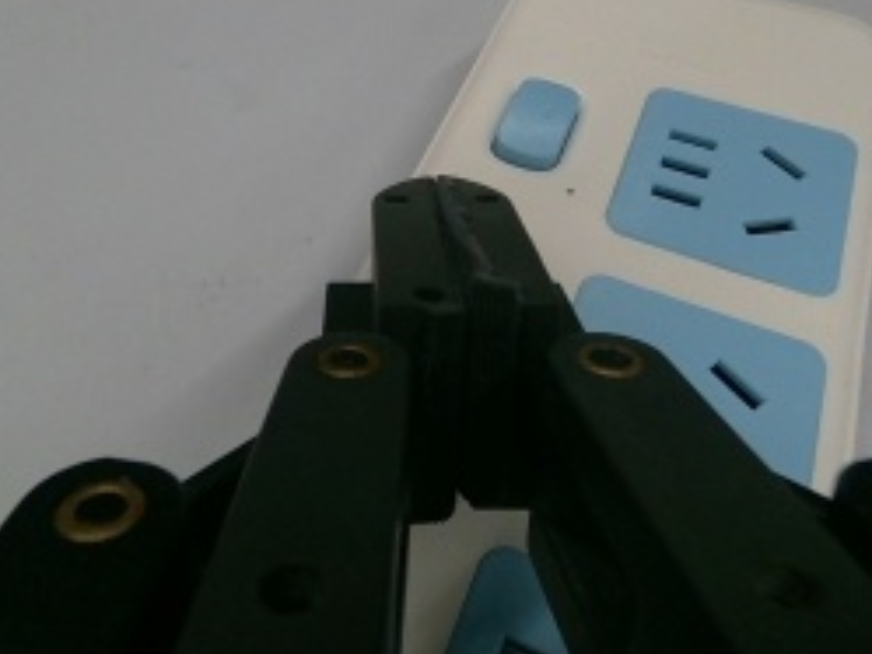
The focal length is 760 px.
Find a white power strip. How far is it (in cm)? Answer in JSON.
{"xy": [674, 110], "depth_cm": 13.2}
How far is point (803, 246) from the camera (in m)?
0.12
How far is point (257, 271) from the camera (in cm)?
15.2
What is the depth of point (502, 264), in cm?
8.6
